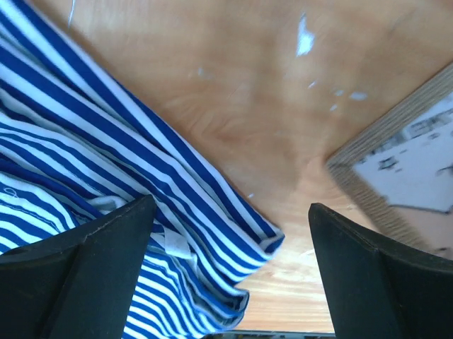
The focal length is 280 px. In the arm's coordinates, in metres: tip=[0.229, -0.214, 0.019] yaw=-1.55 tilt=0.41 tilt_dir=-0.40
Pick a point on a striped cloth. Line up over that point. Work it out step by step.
Striped cloth: at (85, 148)
Where the gripper would land: (227, 200)
Offset right in the image ≈ -0.067 m
Offset up in the image ≈ 0.035 m
Image right, in the arm's axes = (cos(yaw), sin(yaw)) = (cos(-1.55), sin(-1.55)) = (0.021, -1.000)
Image up, in the arm's axes = (-sin(yaw), cos(yaw)) = (1.000, 0.021)
Move = offset right * image right + offset up * image up = -0.067 * (0.021, -1.000) + 0.035 * (1.000, 0.021) = (0.034, 0.068) m
New position = tip + move = (0.229, -0.214) + (0.034, 0.068) = (0.263, -0.146) m
Length of the move = sqrt(0.034^2 + 0.068^2) = 0.076 m
Lined up already (within 0.02 m)? 0.076 >= 0.02, so no
